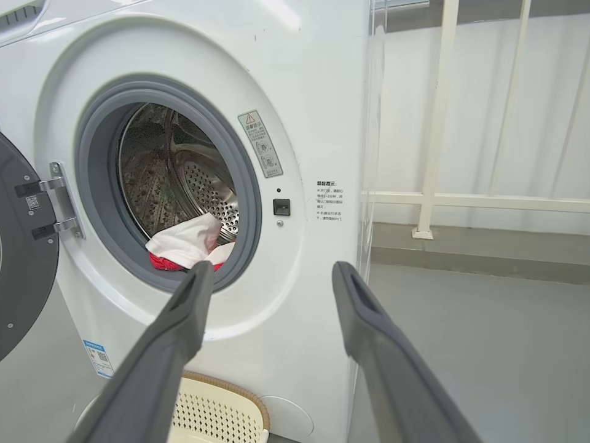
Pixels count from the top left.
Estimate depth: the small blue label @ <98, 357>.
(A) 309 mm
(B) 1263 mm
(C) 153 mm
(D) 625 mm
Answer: D
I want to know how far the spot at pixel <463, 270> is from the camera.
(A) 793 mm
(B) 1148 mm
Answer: B
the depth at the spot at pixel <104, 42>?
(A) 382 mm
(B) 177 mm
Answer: A
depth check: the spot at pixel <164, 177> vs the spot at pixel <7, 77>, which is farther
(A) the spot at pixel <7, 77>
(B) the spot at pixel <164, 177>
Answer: B
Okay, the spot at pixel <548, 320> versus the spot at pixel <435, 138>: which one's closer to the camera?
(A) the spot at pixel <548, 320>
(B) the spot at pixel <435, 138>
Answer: A
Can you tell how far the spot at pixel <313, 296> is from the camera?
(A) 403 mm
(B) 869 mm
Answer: A
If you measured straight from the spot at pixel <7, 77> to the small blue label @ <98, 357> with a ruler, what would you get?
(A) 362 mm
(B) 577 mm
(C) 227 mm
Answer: B
